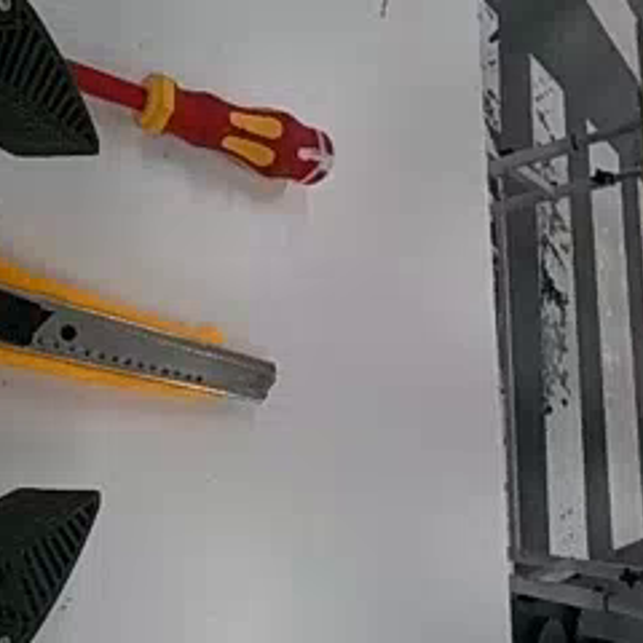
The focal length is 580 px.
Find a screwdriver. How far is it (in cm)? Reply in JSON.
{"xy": [261, 137], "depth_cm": 26.1}
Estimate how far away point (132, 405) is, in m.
0.233
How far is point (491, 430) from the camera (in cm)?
44.7
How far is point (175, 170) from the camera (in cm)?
26.1
